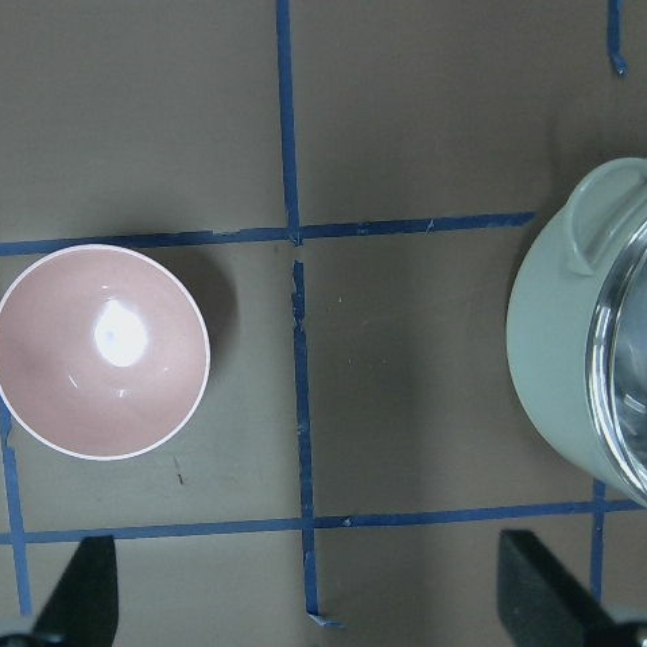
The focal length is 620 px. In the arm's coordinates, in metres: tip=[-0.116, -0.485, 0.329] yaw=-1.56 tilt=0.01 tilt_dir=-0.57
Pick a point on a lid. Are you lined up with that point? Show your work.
Lid: at (635, 344)
Where the gripper would land: (270, 355)
Gap right in the picture: about 0.262 m
Gap up in the picture: about 0.007 m
Picture right, in the arm's axes = (cos(yaw), sin(yaw)) = (cos(-1.56), sin(-1.56)) = (0.011, -1.000)
Picture up, in the arm's axes = (-sin(yaw), cos(yaw)) = (1.000, 0.011)
Move = gap right * picture right + gap up * picture up = 0.262 * (0.011, -1.000) + 0.007 * (1.000, 0.011) = (0.010, -0.262) m
Goal = tip + move = (-0.116, -0.485) + (0.010, -0.262) = (-0.106, -0.747) m
Distance to move = sqrt(0.010^2 + (-0.262)^2) = 0.262 m
Lined up (within 0.02 m)? 0.262 >= 0.02, so no
